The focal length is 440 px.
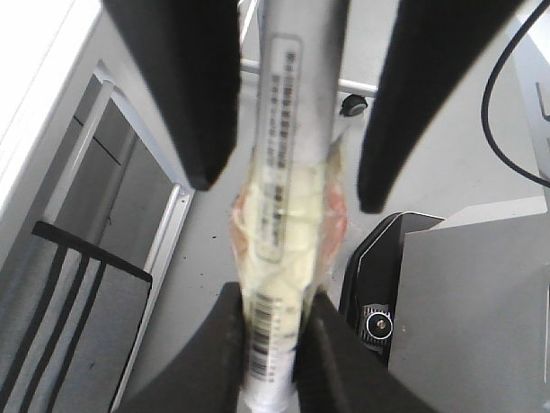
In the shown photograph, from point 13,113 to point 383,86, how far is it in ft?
0.813

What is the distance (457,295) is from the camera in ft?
2.103

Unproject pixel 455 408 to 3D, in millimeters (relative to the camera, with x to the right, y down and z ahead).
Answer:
(238, 266, 600)

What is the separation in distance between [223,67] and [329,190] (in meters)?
0.031

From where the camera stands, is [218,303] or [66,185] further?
[66,185]

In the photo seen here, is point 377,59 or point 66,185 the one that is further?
point 377,59

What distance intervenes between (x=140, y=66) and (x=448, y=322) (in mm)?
669

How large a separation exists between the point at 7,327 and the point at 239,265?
312 millimetres

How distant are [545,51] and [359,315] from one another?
2.011 ft

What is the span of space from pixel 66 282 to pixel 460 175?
98.5cm

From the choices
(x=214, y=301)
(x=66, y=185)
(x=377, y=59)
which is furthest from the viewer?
(x=377, y=59)

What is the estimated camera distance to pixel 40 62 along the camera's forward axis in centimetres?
26.0

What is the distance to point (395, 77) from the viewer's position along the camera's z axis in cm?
6.4

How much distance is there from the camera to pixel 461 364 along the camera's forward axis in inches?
23.74

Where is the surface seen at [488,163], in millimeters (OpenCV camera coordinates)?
(539, -109, 1125)

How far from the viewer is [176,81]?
0.071 m

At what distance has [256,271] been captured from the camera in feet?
0.298

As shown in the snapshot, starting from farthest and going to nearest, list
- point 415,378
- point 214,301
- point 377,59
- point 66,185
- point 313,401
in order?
point 377,59 → point 214,301 → point 415,378 → point 66,185 → point 313,401

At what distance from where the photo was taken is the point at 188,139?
0.081 metres

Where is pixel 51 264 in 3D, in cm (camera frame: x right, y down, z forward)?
(-18.0, 4.7, 36.2)

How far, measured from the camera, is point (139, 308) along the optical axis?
583mm

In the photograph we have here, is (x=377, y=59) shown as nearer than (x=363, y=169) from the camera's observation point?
No

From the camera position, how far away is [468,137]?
1150mm
